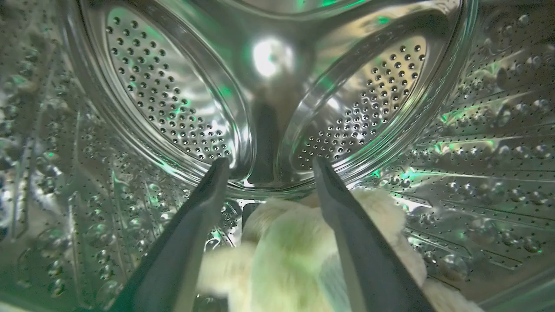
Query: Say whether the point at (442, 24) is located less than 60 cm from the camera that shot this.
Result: yes
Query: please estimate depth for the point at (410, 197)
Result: ~26.8 cm
